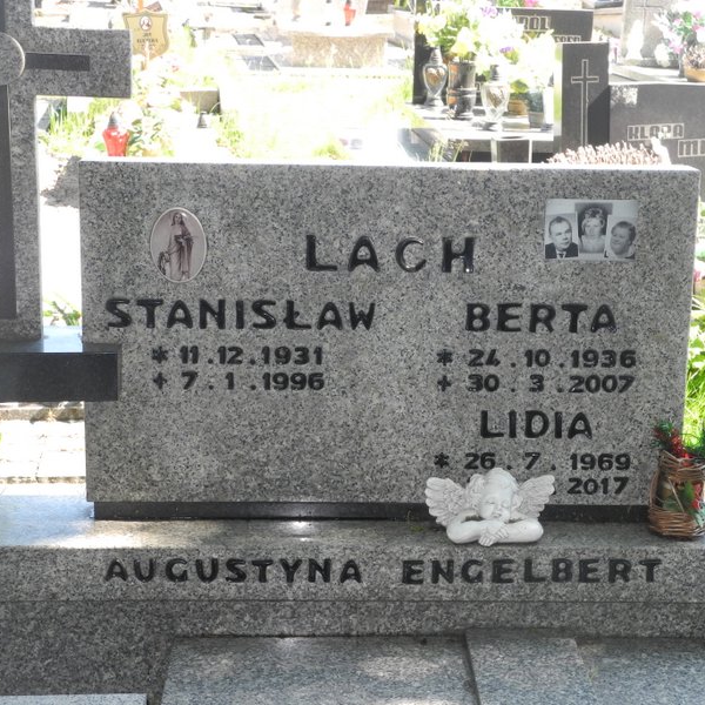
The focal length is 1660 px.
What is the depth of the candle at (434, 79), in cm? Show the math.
Endpoints: (433, 47), (436, 111)
Actual span: about 32.4 cm
Apparent span = sqrt((436 - 433)^2 + (111 - 47)^2) = 64 px
Depth = focal length * actual span / apparent span = 1660 * 32.4 / 64 = 840.4 cm
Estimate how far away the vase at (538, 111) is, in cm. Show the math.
Endpoints: (541, 89), (543, 130)
Actual span: about 19.8 cm
Apparent span = sqrt((543 - 541)^2 + (130 - 89)^2) = 41 px
Depth = focal length * actual span / apparent span = 1660 * 19.8 / 41 = 801.7 cm
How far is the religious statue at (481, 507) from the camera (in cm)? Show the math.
Endpoints: (425, 503), (554, 493)
Actual span: about 21.2 cm
Apparent span = sqrt((554 - 425)^2 + (503 - 493)^2) = 129 px
Depth = focal length * actual span / apparent span = 1660 * 21.2 / 129 = 272.8 cm
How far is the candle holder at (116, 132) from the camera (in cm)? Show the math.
Endpoints: (113, 112), (113, 157)
Actual span: about 18.5 cm
Apparent span = 157 - 112 = 45 px
Depth = focal length * actual span / apparent span = 1660 * 18.5 / 45 = 682.4 cm
